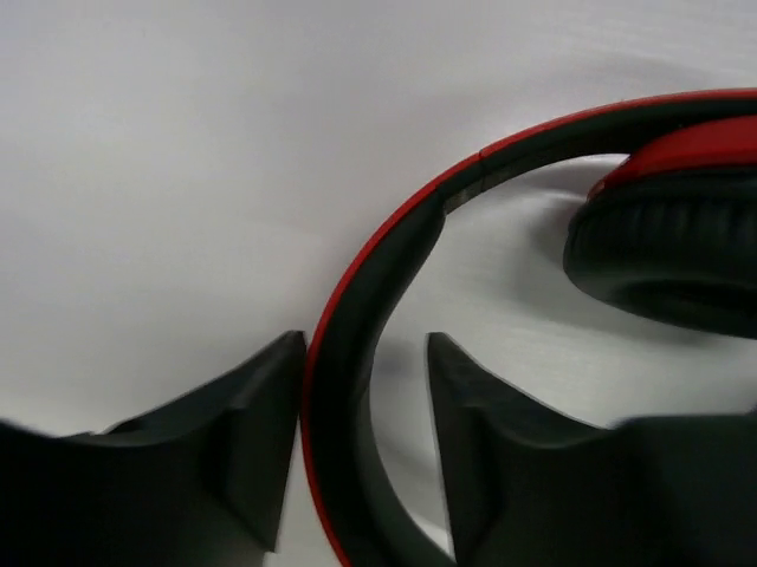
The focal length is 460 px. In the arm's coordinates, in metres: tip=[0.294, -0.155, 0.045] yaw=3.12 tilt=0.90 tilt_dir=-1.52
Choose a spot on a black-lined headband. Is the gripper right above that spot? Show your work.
Black-lined headband: at (376, 284)
Spot straight below the gripper: (363, 340)
Offset right in the picture ≈ 0.005 m
Offset up in the picture ≈ 0.017 m
Picture right, in the arm's axes = (cos(yaw), sin(yaw)) = (cos(3.12), sin(3.12)) = (-1.000, 0.022)
Picture up, in the arm's axes = (-sin(yaw), cos(yaw)) = (-0.022, -1.000)
Move = offset right * picture right + offset up * picture up = 0.005 * (-1.000, 0.022) + 0.017 * (-0.022, -1.000) = (-0.005, -0.017) m
New position = tip + move = (0.294, -0.155) + (-0.005, -0.017) = (0.289, -0.172) m
Distance to move = sqrt((-0.005)^2 + (-0.017)^2) = 0.018 m
Lined up (within 0.02 m)? 0.018 < 0.02, so yes
